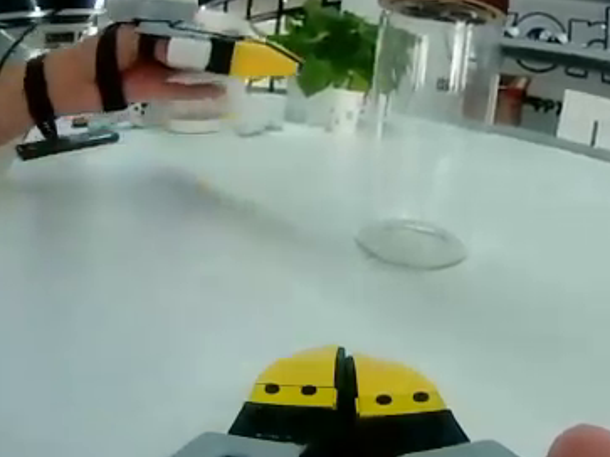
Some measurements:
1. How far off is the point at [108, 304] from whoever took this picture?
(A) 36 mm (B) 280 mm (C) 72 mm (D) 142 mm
D
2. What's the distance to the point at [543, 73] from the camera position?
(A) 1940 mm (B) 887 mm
A
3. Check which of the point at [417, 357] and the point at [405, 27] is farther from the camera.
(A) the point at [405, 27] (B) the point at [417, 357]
A
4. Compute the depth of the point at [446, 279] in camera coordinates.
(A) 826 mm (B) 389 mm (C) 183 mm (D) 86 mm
C
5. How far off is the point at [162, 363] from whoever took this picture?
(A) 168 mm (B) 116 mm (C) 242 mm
B
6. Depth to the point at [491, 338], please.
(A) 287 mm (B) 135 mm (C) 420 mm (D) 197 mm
B
